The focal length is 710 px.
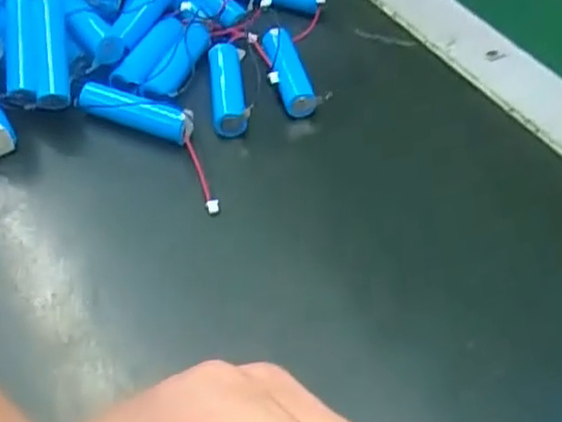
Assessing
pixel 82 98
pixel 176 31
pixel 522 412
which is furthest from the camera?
pixel 176 31

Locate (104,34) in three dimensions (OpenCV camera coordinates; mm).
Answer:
(-78, -78, 310)

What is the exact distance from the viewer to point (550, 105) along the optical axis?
33.8 cm

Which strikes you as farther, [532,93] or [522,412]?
[532,93]

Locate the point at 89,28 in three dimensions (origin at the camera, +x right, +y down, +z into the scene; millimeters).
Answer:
(-85, -81, 313)

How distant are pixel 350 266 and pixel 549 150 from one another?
10.3cm

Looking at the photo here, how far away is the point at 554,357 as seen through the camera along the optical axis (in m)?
0.25

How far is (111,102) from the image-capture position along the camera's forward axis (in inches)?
11.94

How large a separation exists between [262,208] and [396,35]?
11.6cm

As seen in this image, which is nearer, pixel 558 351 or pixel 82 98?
pixel 558 351

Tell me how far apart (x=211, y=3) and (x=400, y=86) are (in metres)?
0.10

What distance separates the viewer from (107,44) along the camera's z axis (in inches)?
12.29

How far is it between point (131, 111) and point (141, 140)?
0.046ft

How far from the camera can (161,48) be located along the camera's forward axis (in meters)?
0.33

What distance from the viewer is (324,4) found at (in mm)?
362

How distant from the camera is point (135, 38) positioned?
329 millimetres

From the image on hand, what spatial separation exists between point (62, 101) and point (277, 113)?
0.306 feet

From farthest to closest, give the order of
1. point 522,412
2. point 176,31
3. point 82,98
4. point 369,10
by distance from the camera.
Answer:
1. point 369,10
2. point 176,31
3. point 82,98
4. point 522,412

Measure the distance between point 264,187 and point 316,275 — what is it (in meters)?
0.05

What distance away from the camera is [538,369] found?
0.808 feet

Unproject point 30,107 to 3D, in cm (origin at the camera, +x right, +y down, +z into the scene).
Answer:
(-10.7, -4.4, 29.9)

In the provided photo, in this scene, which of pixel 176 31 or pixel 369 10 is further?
pixel 369 10

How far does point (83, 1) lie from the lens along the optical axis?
0.33 metres
